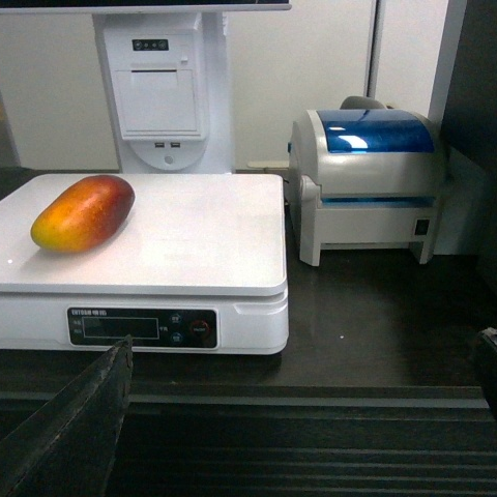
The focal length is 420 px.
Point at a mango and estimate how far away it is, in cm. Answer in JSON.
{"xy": [83, 212], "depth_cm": 37.7}
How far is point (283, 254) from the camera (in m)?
0.406
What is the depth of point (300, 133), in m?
0.539
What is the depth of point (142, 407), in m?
0.379
